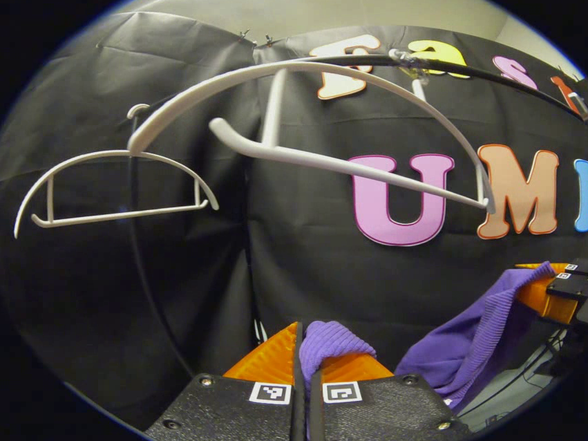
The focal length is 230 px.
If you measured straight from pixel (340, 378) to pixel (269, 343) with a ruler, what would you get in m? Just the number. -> 0.047
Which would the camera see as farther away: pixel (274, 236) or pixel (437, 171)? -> pixel (274, 236)
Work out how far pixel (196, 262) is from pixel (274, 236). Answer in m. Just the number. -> 0.263
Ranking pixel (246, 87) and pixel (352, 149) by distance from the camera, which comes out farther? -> pixel (246, 87)
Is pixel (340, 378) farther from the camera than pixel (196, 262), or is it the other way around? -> pixel (196, 262)
